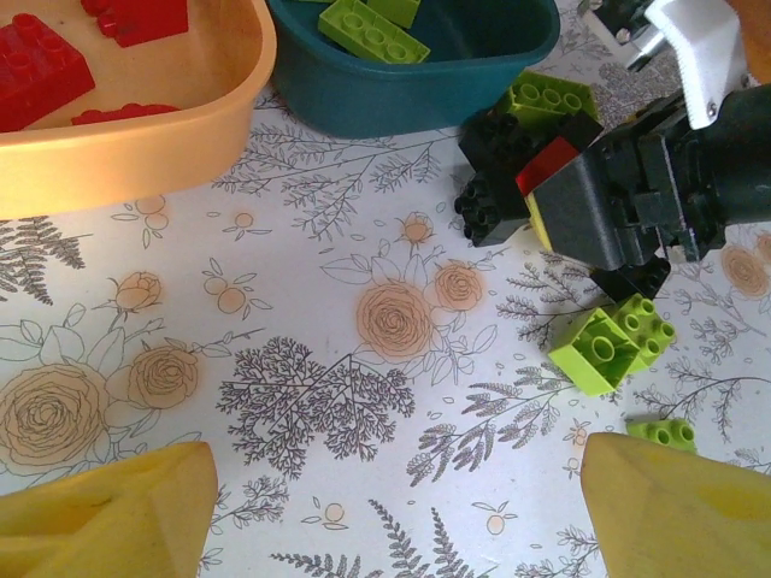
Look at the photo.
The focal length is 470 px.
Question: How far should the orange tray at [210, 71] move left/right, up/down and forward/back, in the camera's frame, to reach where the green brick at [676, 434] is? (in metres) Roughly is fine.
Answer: 0.24 m right, then 0.19 m down, then 0.01 m back.

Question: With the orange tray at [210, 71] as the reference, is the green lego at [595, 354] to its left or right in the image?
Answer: Right.

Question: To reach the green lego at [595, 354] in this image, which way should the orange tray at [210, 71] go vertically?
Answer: Down.

